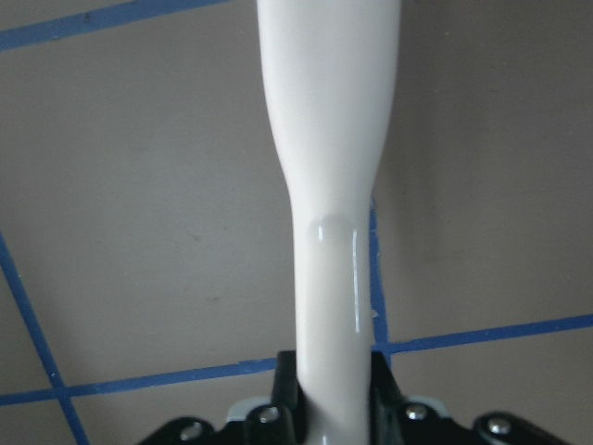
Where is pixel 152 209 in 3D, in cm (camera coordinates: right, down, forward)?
(-9.4, -0.7, 26.9)

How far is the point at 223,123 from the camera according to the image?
9.83 inches

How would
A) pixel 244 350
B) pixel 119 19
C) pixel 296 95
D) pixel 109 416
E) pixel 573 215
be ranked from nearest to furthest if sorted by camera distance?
1. pixel 296 95
2. pixel 119 19
3. pixel 573 215
4. pixel 244 350
5. pixel 109 416

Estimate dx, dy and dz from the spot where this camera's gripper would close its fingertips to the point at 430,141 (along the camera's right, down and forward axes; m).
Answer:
(0.064, -0.106, 0.092)

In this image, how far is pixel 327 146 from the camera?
0.389 ft

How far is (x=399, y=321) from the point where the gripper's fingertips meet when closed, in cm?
14.5

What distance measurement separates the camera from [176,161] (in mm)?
258

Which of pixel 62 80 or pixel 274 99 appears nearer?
pixel 274 99

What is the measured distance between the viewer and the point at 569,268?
0.28m

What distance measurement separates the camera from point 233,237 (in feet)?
0.90

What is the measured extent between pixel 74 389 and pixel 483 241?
0.31 m

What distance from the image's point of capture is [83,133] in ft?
0.83

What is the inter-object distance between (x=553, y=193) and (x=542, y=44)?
8.7 centimetres

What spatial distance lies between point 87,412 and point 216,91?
26.1cm

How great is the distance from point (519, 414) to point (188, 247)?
0.889 feet

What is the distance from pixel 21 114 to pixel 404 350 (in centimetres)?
28.7

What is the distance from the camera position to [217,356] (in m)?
0.30

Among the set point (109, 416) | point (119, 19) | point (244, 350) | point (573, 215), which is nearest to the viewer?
point (119, 19)

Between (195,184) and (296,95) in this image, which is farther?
(195,184)

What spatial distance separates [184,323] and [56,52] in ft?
0.60

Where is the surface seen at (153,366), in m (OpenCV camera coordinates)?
(-0.107, 0.106, 0.309)

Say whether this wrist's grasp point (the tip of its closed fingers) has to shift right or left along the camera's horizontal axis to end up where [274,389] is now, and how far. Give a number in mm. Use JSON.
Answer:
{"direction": "left", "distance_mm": 19}

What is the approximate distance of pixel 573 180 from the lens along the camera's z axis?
0.26 metres

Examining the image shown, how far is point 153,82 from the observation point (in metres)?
0.24

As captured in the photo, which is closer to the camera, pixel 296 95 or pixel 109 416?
pixel 296 95

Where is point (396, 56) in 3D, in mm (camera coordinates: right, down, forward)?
(27, -47, 123)

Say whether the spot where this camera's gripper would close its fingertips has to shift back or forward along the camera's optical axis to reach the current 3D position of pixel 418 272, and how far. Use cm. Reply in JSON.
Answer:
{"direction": "forward", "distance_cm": 12.1}
